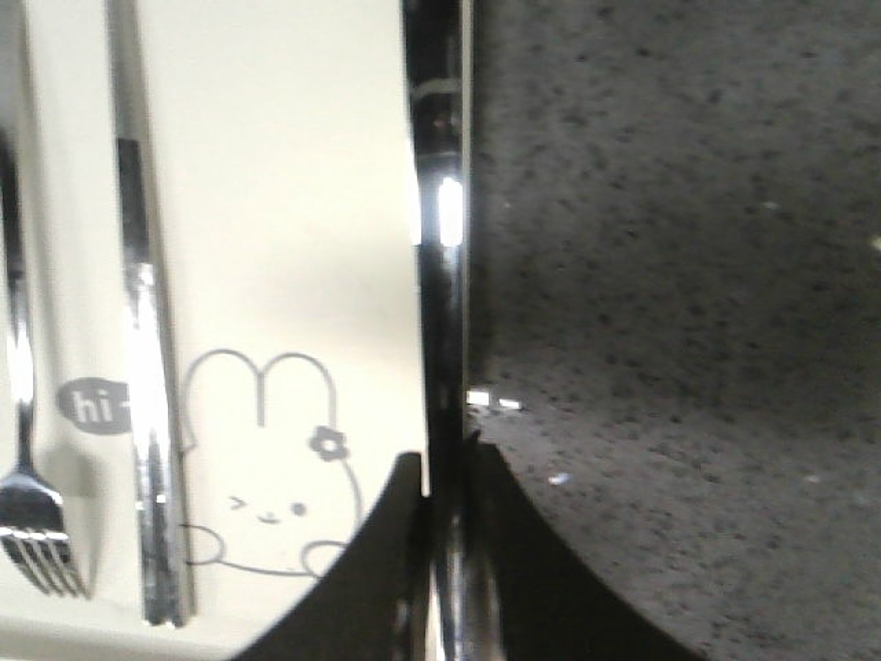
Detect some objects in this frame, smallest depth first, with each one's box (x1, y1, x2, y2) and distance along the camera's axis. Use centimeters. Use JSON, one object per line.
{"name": "white bunny tray", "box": [0, 0, 424, 661], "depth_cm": 19.6}
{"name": "silver fork", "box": [0, 3, 87, 596], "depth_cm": 21.2}

